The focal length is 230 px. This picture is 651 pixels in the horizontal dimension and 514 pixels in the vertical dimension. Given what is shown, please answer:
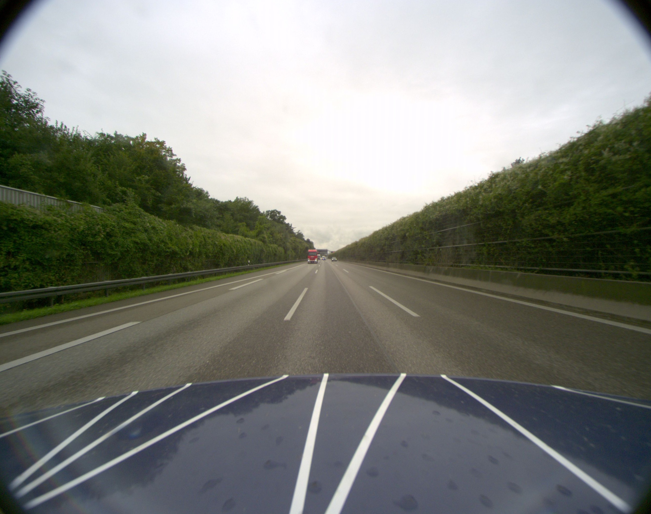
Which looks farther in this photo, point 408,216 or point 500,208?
point 408,216

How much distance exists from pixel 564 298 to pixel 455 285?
483cm

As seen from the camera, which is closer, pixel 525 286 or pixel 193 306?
pixel 525 286

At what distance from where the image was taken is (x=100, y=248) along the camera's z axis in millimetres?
11009

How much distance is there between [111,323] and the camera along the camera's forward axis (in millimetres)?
6509

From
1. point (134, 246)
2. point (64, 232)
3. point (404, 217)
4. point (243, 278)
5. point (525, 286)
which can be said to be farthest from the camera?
point (404, 217)

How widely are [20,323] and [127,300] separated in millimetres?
3457

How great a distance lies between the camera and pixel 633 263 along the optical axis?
5203 millimetres

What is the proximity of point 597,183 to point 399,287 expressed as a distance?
7566 millimetres

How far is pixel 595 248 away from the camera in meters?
6.07

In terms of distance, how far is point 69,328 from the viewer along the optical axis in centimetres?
608

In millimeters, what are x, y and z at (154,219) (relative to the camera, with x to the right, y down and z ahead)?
(-11136, -2563, 14787)

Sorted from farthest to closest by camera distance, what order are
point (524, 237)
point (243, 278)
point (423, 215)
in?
point (243, 278), point (423, 215), point (524, 237)

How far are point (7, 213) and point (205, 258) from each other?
506 inches

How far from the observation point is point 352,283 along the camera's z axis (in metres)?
14.3

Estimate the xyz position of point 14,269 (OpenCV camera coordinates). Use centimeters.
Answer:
(-1045, 34, 764)

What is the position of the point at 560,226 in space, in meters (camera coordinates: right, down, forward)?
(6.64, -0.95, 6.50)

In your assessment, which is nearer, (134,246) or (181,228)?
(134,246)

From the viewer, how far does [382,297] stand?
9119 millimetres

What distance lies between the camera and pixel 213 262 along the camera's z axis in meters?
23.2

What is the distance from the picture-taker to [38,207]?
912 cm

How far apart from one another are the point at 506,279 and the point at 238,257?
1040 inches

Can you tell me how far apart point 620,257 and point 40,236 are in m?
17.9
